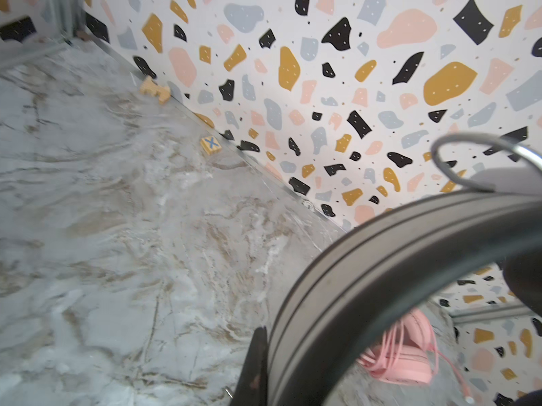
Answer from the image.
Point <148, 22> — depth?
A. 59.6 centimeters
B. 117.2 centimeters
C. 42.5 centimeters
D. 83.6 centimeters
C.
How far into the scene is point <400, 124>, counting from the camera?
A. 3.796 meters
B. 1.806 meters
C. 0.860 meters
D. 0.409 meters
D.
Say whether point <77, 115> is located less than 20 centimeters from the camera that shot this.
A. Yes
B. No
B.
